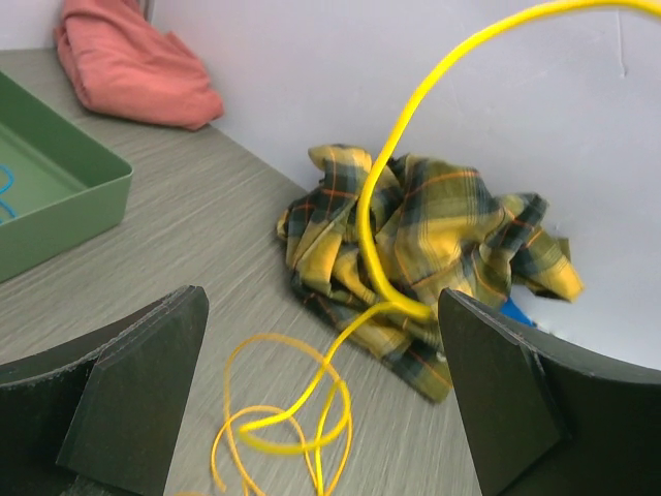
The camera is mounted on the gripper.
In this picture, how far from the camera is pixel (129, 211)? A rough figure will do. 39 centimeters
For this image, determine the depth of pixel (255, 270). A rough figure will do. 41 centimeters
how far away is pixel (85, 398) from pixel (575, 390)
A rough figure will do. 9 centimeters
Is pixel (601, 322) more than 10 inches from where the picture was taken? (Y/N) Y
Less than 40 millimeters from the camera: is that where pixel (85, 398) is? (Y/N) N
